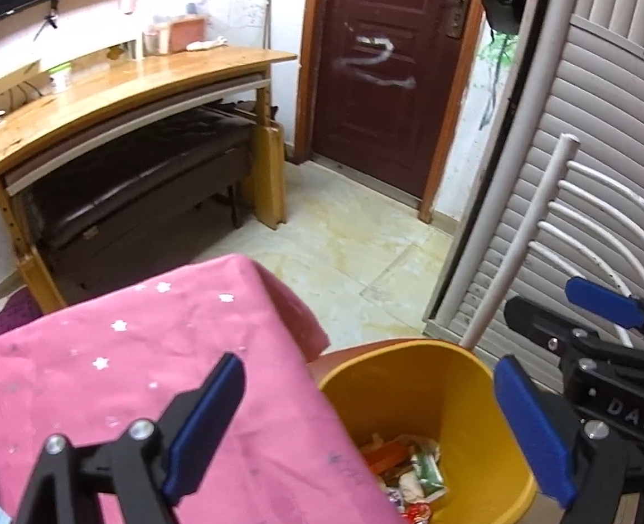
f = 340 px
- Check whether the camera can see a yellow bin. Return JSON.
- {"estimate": true}
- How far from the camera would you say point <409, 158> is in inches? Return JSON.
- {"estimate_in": 61.6}
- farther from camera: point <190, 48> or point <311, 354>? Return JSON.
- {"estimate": "point <190, 48>"}
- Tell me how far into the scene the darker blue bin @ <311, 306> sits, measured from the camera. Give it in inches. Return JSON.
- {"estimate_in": null}
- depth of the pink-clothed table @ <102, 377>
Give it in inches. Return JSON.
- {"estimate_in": 7.5}
